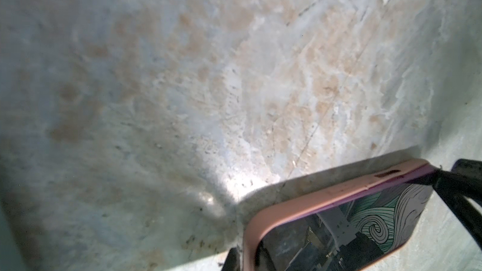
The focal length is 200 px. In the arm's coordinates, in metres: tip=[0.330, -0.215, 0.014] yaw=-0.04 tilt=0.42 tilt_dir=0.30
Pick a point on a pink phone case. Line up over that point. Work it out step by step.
Pink phone case: pixel (321, 197)
Going straight down, the gripper lands at: (244, 258)
Gap right in the picture ~ 0.045 m
Gap up in the picture ~ 0.019 m
Picture right, in the arm's axes = (cos(yaw), sin(yaw)) = (cos(-0.04), sin(-0.04)) = (0.999, -0.040)
Picture up, in the arm's axes = (-sin(yaw), cos(yaw)) = (0.040, 0.999)
Move = gap right * picture right + gap up * picture up = 0.045 * (0.999, -0.040) + 0.019 * (0.040, 0.999) = (0.046, 0.017) m
Goal = tip + move = (0.330, -0.215) + (0.046, 0.017) = (0.376, -0.198) m
Distance to move = sqrt(0.046**2 + 0.017**2) = 0.049 m
Lined up to begin with (within 0.02 m)? 0.049 >= 0.02, so no
